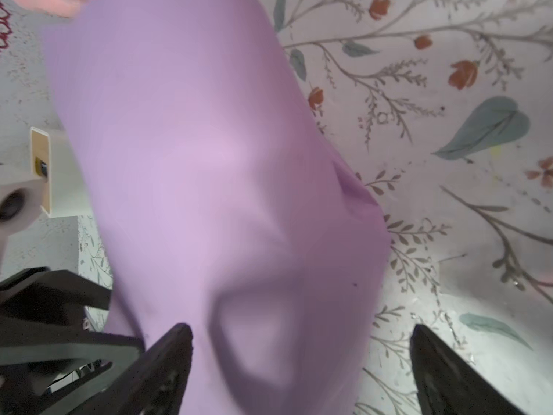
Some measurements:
gripper-frame in-plane end effector move to the lilac paper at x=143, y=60 (millimeters; count left and down as positive): (44, -89)
fingertip advance needed to reach the lilac paper (millimeters): 18
